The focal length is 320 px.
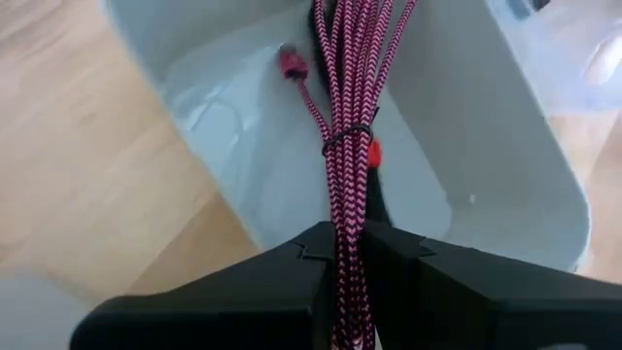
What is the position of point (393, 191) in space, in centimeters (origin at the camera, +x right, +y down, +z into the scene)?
(5.2, 0.8, 20.8)

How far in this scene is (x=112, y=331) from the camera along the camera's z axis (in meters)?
0.035

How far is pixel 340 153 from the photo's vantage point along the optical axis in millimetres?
104

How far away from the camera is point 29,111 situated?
5.75 inches

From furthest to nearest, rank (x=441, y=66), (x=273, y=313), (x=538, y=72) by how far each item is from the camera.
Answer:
(x=538, y=72) → (x=441, y=66) → (x=273, y=313)

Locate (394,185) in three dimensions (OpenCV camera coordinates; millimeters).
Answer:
(53, 4, 209)

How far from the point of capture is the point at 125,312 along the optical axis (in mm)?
34

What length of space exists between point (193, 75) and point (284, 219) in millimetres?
94

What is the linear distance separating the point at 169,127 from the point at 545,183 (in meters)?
0.201

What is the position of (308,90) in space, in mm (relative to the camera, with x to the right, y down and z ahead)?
(-3, -54, 192)

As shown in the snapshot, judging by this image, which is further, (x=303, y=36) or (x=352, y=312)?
(x=303, y=36)

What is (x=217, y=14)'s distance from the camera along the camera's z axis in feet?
0.555

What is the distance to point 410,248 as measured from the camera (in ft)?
0.218

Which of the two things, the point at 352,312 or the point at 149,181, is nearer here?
the point at 352,312

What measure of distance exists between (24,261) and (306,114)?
0.156 metres

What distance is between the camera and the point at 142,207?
15.8cm

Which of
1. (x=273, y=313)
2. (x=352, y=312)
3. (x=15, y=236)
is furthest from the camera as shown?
(x=15, y=236)

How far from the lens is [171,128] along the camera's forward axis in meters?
0.167

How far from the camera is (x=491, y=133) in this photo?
0.177m

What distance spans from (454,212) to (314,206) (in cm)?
10.2

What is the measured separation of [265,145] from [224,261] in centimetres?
6.8

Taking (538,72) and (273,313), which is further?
(538,72)
